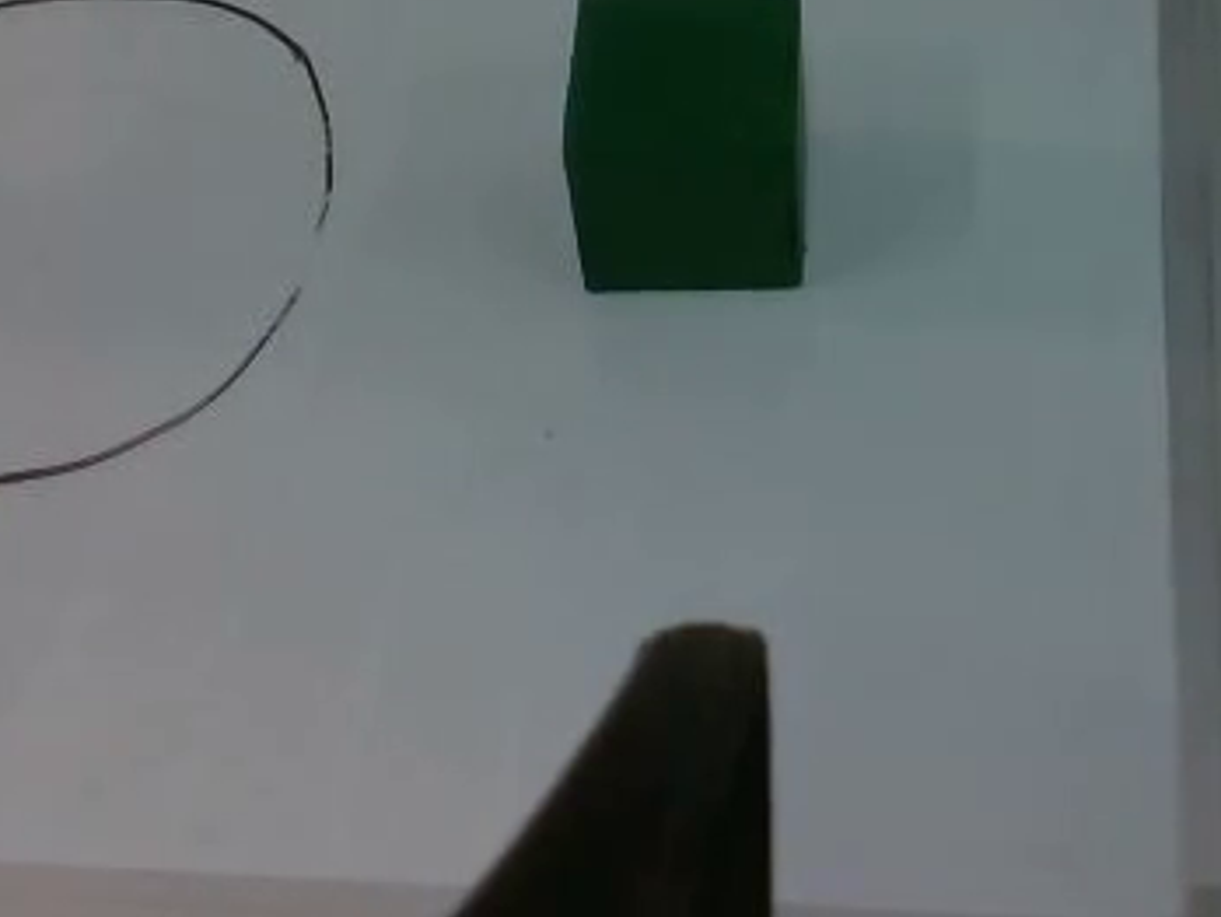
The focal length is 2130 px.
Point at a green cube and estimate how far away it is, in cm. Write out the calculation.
Pixel: (680, 131)
Edge pixels: (564, 138), (802, 133)
Span in the image = sqrt((802 - 564)**2 + (138 - 133)**2) = 238 px
Physical span ~ 4.9 cm
Distance from the camera = focal length * physical span / span in the image = 2130 * 4.9 / 238 = 43.9 cm
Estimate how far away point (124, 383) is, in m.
0.46
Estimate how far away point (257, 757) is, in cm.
40.2
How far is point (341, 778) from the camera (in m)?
0.40
